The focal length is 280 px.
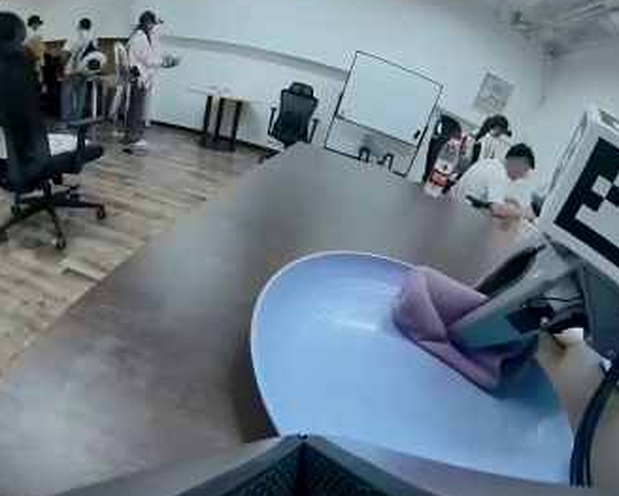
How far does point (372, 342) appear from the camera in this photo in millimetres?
219

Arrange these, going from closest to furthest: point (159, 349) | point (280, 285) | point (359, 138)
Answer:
point (159, 349)
point (280, 285)
point (359, 138)

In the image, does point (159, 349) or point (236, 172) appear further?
point (236, 172)

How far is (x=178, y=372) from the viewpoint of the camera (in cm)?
15.0

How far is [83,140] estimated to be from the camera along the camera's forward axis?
1284mm

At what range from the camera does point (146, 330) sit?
0.168 metres

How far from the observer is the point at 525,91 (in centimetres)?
357.8

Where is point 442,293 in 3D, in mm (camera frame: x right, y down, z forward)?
(113, 36, 229)

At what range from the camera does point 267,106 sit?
416.9cm

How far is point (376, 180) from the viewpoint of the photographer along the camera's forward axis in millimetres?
863

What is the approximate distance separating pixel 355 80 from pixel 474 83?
1.741 meters

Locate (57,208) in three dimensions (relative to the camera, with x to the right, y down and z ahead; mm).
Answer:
(-1744, -350, 1628)

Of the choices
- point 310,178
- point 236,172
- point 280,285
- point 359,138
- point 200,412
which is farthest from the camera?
point 359,138

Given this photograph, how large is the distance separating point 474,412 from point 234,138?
4657 mm

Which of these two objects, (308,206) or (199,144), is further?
(199,144)

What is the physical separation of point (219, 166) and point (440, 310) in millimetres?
3463

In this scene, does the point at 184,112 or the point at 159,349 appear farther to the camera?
the point at 184,112

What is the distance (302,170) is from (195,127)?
4468 mm

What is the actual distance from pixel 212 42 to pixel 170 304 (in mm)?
5020

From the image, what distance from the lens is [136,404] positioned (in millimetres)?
123

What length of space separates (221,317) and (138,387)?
3.12 inches

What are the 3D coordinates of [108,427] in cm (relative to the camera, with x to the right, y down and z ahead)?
(-10.3, 8.7, 10.7)

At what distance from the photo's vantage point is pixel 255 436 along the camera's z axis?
12.9cm
